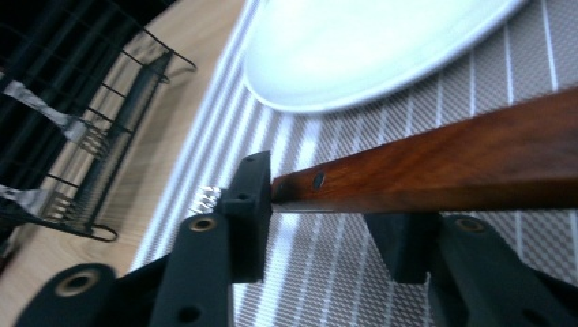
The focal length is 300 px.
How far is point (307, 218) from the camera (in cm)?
14.7
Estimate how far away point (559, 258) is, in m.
0.085
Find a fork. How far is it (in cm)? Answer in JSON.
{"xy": [45, 203], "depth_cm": 24.1}
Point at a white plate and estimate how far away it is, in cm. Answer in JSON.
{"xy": [338, 51], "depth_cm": 18.8}
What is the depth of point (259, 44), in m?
0.237
